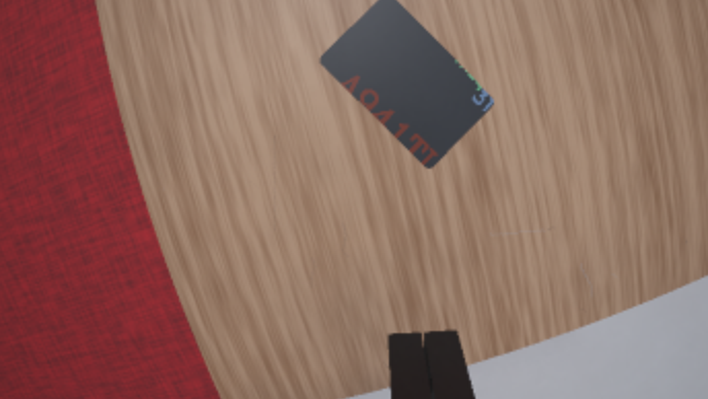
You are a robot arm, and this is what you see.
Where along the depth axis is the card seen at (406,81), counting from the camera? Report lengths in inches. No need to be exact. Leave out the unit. 11
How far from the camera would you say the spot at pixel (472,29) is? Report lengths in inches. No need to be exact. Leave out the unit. 11
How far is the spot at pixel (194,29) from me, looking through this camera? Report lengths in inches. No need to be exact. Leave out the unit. 10
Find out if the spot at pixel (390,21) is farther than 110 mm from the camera yes
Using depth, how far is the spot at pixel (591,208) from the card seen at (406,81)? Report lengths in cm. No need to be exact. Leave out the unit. 14
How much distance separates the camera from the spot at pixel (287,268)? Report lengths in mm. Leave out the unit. 290
